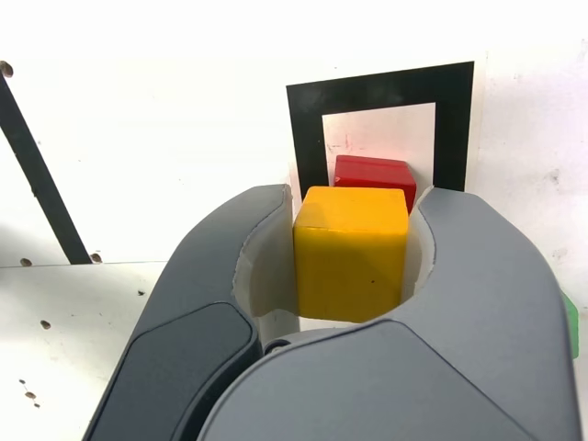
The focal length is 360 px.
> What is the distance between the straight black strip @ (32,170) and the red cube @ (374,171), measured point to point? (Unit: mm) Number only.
228
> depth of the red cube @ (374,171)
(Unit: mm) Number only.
189
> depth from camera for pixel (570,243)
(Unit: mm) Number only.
217
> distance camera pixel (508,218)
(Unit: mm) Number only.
216
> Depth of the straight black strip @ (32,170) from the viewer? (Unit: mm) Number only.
244
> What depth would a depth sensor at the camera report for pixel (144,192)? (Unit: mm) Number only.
240
